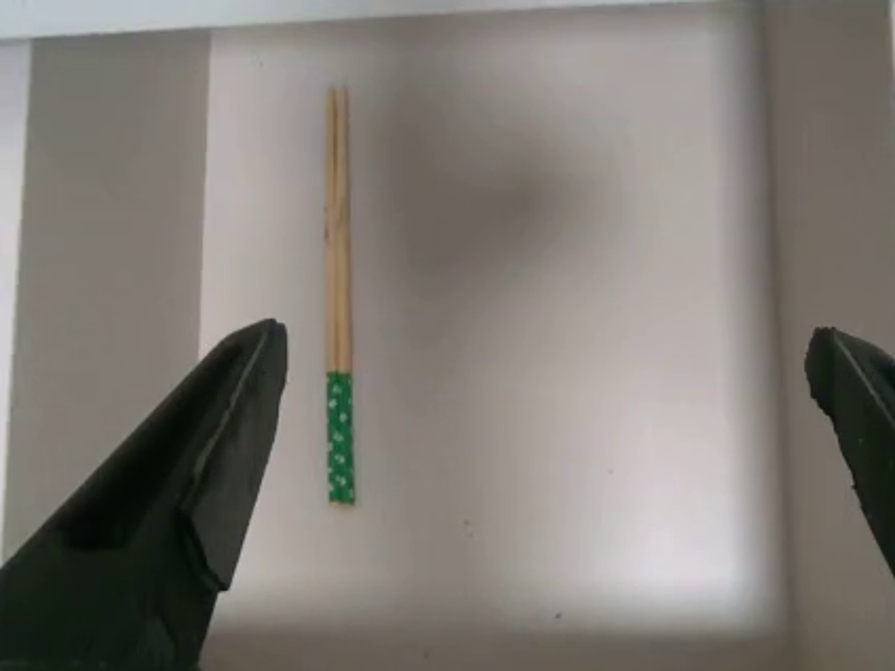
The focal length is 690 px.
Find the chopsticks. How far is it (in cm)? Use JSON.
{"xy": [340, 300], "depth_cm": 41.0}
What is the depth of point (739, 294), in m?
0.386
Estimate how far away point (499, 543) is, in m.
0.383
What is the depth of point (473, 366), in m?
0.403
